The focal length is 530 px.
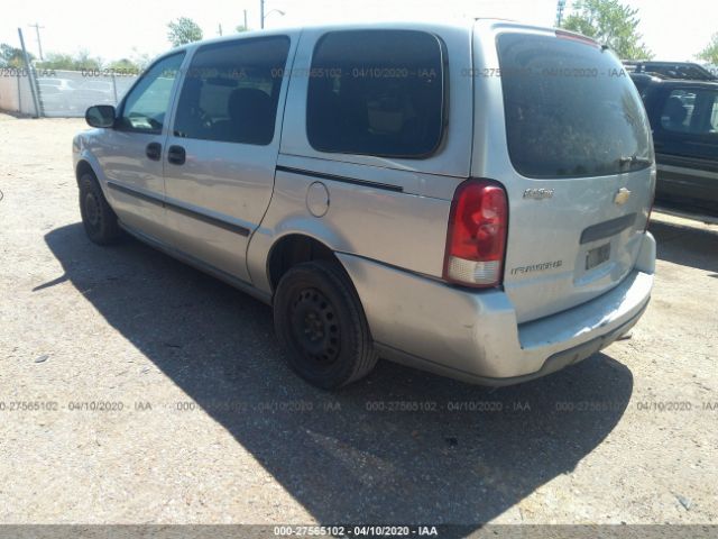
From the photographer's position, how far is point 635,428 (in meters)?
2.76

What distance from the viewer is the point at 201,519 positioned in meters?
2.09

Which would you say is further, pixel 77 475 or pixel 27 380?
pixel 27 380

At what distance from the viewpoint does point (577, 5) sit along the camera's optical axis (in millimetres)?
39688

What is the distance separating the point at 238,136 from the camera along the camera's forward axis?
128 inches

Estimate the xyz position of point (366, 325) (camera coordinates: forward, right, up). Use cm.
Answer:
(267, 4, -28)

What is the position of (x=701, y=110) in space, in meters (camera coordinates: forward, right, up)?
(6.01, 3.89, 1.80)

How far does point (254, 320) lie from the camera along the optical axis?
12.6 ft

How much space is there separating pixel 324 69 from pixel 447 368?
5.43 feet

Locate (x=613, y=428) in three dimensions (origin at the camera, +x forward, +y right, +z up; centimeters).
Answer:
(275, 132, -83)

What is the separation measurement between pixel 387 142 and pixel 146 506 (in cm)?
186

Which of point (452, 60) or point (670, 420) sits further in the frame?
point (670, 420)

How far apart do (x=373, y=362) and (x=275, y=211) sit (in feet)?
3.26

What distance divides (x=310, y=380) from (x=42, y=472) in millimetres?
1326

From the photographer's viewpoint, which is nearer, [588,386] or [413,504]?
[413,504]

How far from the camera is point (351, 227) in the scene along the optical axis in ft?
8.36

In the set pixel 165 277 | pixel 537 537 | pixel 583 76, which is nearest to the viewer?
pixel 537 537

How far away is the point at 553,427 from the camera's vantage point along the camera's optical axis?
2.75 m

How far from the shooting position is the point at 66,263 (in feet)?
15.8

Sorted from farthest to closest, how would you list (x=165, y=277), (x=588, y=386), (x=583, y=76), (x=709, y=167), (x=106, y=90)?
(x=106, y=90), (x=709, y=167), (x=165, y=277), (x=588, y=386), (x=583, y=76)

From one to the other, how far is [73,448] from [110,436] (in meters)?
0.16

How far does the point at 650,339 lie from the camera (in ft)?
12.3

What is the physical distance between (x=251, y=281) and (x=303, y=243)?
1.81 ft
